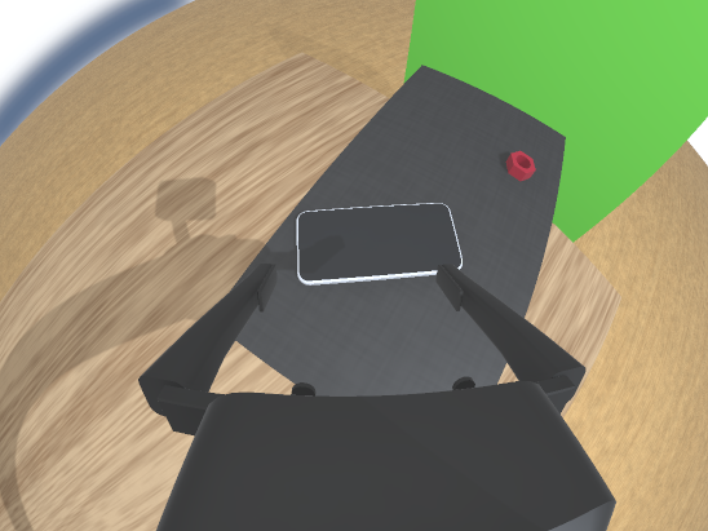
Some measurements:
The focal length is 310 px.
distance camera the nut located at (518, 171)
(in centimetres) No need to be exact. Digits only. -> 32
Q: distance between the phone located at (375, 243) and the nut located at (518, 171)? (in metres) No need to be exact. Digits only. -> 0.20
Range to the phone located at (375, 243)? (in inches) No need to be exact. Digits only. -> 11
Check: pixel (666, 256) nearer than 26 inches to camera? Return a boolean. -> false
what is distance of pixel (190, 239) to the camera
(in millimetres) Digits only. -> 290
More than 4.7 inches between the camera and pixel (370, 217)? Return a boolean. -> true
